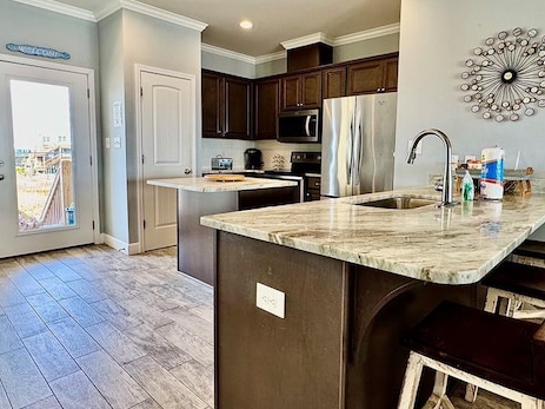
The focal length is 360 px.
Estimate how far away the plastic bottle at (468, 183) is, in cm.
192.2
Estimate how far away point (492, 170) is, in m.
1.987
